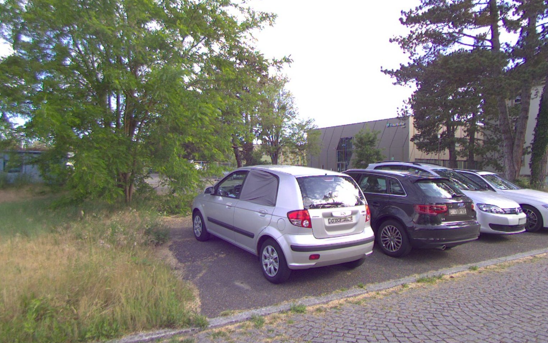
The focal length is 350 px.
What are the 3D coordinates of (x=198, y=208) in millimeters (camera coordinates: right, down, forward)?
(-1404, 662, 6509)

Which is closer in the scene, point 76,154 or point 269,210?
point 269,210

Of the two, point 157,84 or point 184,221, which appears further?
point 184,221

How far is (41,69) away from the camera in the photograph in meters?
8.34

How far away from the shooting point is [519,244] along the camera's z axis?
7.57 meters

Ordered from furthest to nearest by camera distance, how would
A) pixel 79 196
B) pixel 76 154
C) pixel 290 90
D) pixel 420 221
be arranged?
pixel 290 90 → pixel 79 196 → pixel 76 154 → pixel 420 221

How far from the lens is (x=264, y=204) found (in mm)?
4938

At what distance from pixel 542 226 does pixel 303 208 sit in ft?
27.8

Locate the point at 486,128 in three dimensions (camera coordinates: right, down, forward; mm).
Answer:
(29006, -5623, 49954)

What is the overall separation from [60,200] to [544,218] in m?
11.7

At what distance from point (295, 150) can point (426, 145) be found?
16971 mm

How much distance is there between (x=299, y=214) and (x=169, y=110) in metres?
3.85

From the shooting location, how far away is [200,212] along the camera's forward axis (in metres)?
6.56

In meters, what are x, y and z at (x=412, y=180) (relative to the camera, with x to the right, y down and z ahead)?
(2.29, 0.14, 6.04)

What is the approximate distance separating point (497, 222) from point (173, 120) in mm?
7266

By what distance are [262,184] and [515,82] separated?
16023mm

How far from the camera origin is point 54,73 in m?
8.43

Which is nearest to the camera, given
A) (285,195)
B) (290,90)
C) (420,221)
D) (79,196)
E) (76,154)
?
(285,195)

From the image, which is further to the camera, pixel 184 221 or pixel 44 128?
pixel 184 221

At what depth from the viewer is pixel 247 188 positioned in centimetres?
538

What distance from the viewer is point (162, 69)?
6.27m

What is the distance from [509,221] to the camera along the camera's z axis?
307 inches

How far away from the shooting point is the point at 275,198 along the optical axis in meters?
4.74
